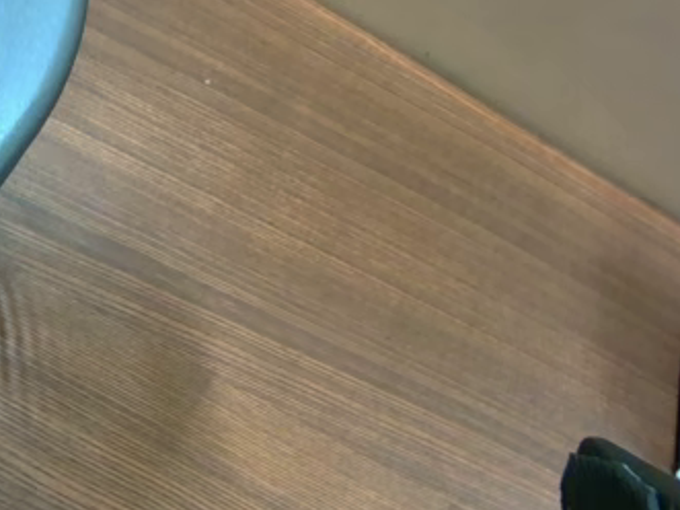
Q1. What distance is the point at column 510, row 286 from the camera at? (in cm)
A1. 48.2 centimeters

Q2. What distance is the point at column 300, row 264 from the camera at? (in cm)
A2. 42.6 centimeters

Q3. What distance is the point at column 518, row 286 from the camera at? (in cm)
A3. 48.5 centimeters

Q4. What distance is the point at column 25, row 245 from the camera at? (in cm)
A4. 36.0 centimeters

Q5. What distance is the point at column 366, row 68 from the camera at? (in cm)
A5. 49.2 centimeters

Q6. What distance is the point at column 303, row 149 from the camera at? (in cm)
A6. 45.1 centimeters

